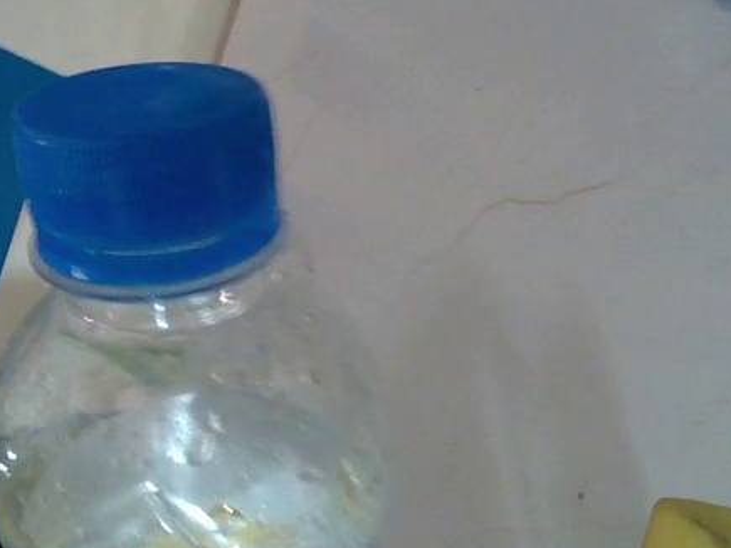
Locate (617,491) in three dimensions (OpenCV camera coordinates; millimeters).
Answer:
(102, 89, 275)

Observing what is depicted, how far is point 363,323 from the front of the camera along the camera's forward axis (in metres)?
0.414

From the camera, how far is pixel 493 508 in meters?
0.312

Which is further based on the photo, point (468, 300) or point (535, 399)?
point (468, 300)

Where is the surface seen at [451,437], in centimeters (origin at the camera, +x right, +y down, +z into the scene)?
(4.3, 8.4, 34.1)

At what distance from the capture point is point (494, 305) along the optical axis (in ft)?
1.138

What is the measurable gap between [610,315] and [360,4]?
338 mm

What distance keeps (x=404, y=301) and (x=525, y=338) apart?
8.7cm

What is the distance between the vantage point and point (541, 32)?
0.378 metres

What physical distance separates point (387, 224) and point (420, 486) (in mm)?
164

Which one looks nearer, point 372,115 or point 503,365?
point 503,365

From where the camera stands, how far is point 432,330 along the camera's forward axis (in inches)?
14.65

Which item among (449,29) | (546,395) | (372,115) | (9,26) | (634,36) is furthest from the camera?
(9,26)

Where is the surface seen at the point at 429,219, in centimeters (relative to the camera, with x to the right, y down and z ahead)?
(3.7, -3.2, 39.9)

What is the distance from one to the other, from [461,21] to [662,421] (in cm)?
27.6

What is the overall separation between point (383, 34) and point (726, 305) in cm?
31.4

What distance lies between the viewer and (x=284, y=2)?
0.620m

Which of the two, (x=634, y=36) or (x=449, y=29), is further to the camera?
(x=449, y=29)

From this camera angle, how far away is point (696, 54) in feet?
1.009

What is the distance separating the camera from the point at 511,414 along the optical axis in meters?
0.321

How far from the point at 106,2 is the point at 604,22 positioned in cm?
52.6

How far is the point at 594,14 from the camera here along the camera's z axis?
0.356m

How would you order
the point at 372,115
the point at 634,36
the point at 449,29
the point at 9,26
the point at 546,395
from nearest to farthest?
the point at 546,395 → the point at 634,36 → the point at 449,29 → the point at 372,115 → the point at 9,26
